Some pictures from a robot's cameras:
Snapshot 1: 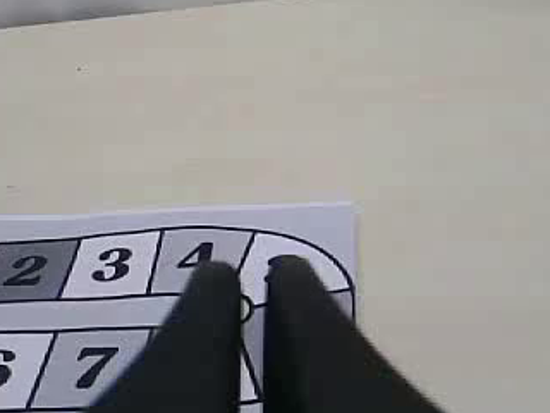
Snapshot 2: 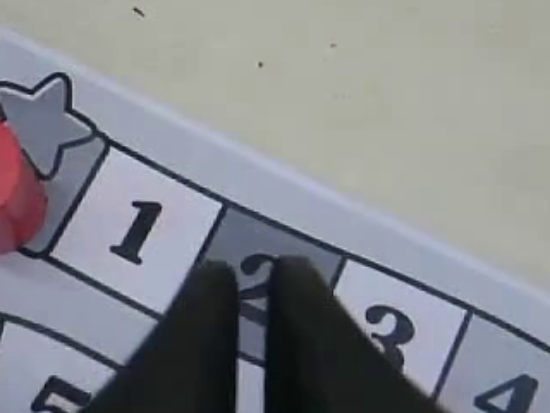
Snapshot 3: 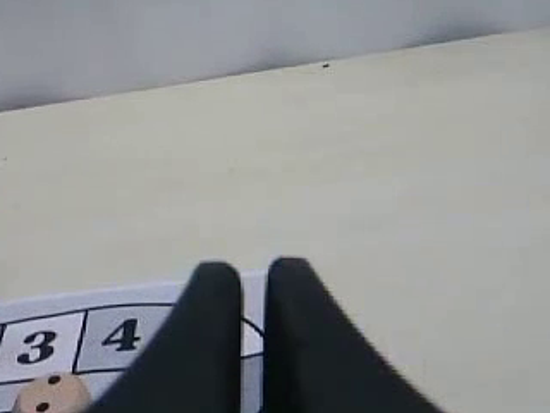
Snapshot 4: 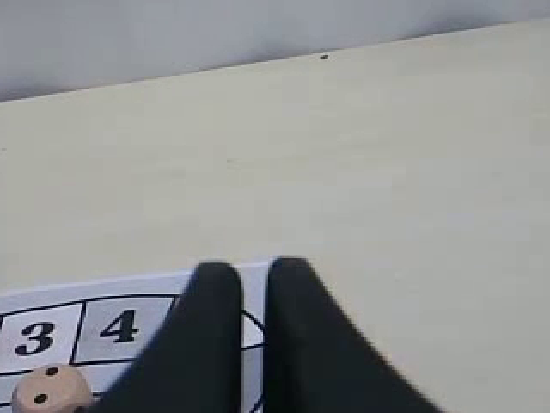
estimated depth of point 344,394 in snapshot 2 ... 8.2 centimeters.
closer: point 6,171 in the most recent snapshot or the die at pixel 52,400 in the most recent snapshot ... The die at pixel 52,400 in the most recent snapshot.
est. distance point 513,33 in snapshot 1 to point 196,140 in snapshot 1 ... 24.8 centimeters.
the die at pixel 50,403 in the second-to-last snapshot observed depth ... 36.7 centimeters.
